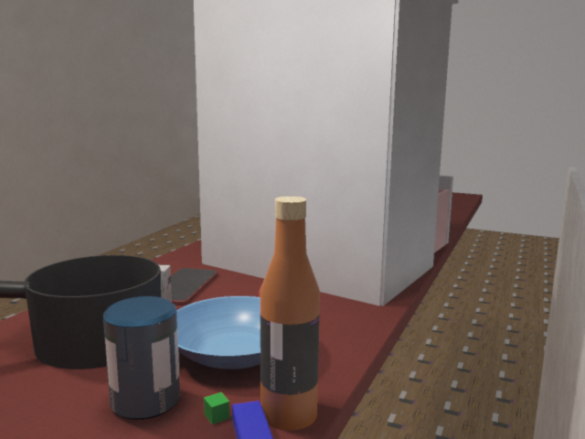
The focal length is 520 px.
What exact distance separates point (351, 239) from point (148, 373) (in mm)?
421

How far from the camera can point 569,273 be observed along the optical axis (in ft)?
4.00

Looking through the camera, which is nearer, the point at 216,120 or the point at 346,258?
the point at 346,258

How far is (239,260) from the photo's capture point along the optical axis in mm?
990

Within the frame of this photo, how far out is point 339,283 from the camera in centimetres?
87.6

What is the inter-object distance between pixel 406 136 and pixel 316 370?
0.44 meters

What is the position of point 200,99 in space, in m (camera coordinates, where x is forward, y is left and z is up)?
(0.968, 0.171, 0.223)

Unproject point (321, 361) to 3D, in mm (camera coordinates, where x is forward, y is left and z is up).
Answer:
(662, -37, -181)

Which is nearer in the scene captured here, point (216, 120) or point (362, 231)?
point (362, 231)

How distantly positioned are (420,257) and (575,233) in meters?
0.45

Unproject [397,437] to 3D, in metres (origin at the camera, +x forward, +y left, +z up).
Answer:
(2.004, -0.402, -0.838)

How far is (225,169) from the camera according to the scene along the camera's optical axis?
0.97 metres

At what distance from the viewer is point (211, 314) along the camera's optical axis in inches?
29.19

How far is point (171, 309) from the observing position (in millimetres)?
544

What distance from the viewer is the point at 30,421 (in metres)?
0.54

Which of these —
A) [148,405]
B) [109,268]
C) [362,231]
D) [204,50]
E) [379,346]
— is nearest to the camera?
[148,405]

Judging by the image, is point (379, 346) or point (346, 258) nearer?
point (379, 346)

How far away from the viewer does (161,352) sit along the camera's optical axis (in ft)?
1.74

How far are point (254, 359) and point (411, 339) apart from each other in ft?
7.78

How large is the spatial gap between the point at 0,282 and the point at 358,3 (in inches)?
24.38

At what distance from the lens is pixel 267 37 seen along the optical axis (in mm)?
864

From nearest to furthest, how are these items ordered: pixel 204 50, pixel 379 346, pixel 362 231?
pixel 379 346 → pixel 362 231 → pixel 204 50

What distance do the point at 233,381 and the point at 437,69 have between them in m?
0.63
